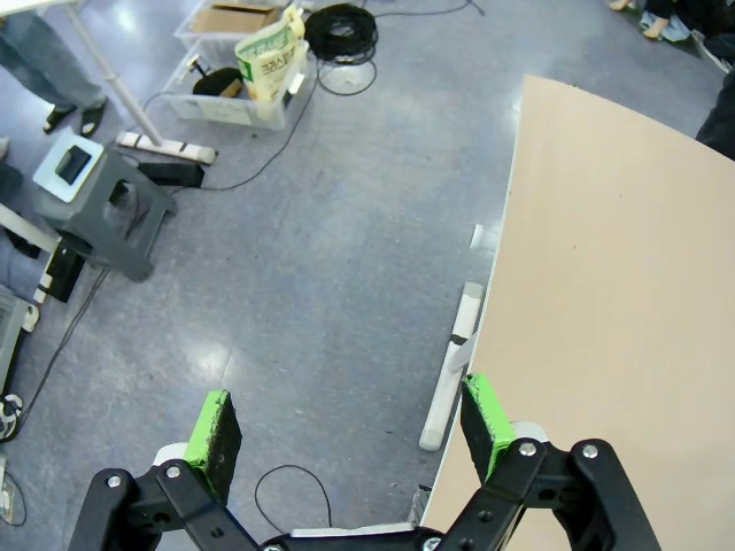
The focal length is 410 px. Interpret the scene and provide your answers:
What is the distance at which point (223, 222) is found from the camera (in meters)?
1.492

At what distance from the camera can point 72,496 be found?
48.93 inches

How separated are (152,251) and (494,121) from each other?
4.807ft

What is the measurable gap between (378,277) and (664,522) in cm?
116.4

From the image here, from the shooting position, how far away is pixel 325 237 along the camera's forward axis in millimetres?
1442

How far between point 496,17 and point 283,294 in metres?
1.681

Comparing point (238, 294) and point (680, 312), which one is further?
point (238, 294)

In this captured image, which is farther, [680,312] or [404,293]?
[404,293]

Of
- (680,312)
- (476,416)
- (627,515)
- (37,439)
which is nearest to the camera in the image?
(627,515)

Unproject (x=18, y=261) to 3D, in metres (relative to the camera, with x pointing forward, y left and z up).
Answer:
(1.591, 1.868, 0.185)

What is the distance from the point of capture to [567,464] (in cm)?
9.5

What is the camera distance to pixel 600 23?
65.28 inches

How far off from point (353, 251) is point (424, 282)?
0.877 feet

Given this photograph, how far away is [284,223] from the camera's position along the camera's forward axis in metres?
1.468

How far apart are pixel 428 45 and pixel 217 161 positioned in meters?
1.077

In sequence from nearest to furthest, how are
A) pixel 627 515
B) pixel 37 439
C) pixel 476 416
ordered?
pixel 627 515, pixel 476 416, pixel 37 439

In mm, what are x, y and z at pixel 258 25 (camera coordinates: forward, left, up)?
(1583, 540, 1251)

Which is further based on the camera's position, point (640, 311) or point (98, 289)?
point (98, 289)

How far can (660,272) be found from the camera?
370 mm

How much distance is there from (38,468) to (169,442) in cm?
79.1

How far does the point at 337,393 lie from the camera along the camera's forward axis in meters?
1.297

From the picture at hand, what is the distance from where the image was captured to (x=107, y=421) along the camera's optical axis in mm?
1324

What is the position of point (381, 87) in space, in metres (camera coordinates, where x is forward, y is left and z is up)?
(1.603, -0.025, 0.882)
